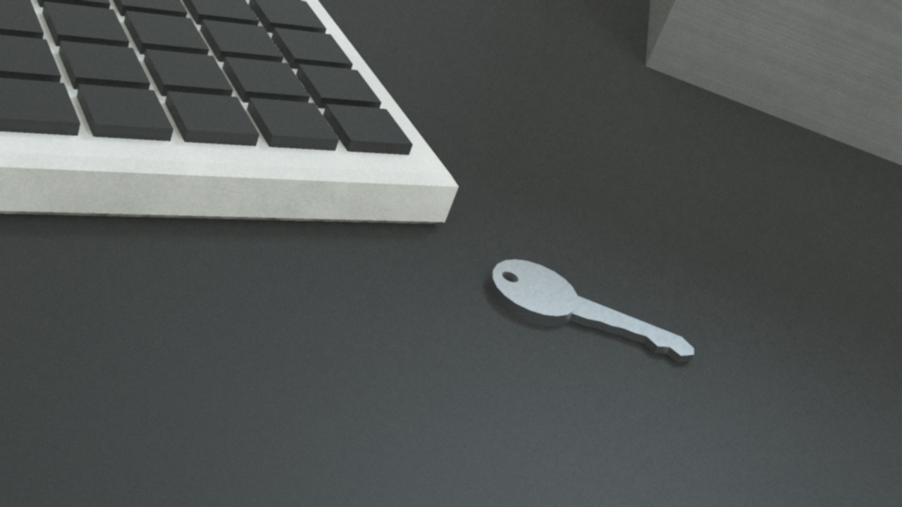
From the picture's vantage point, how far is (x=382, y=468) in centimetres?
21.3

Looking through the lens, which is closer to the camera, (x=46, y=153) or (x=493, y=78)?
(x=46, y=153)

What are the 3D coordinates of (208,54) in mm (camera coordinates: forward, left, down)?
(293, 58, -48)

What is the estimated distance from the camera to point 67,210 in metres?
0.24

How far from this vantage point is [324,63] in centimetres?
30.4

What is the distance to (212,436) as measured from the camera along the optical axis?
206mm

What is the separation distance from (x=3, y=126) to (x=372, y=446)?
0.10 metres

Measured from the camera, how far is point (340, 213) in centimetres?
27.3

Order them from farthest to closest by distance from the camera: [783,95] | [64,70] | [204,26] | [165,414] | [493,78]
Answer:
[783,95] → [493,78] → [204,26] → [64,70] → [165,414]

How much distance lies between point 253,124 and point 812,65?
0.23 meters

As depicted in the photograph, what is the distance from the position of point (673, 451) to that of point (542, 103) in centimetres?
15.3

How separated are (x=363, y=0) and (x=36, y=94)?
0.17 metres

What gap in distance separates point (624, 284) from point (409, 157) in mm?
61

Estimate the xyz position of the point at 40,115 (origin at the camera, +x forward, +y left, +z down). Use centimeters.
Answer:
(24.0, 8.0, -2.7)

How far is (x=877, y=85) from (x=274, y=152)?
244mm

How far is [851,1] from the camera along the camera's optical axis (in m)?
0.41

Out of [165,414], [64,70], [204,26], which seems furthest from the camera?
[204,26]

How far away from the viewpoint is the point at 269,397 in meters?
0.22

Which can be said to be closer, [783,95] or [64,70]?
[64,70]

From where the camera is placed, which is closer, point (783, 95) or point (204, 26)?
point (204, 26)

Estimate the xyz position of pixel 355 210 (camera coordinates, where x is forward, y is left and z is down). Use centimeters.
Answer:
(27.4, 2.1, -1.0)

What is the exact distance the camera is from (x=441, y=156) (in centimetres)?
32.0

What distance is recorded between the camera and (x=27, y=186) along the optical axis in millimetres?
234
